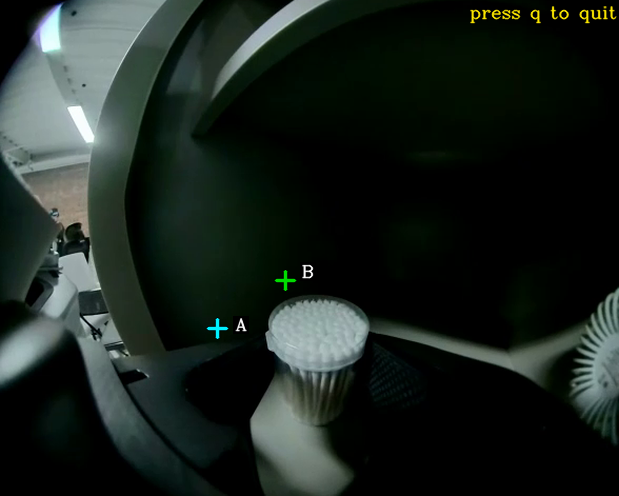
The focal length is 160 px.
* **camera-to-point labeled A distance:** 5 inches
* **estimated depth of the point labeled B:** 7 inches
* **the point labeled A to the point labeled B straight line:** 3 inches
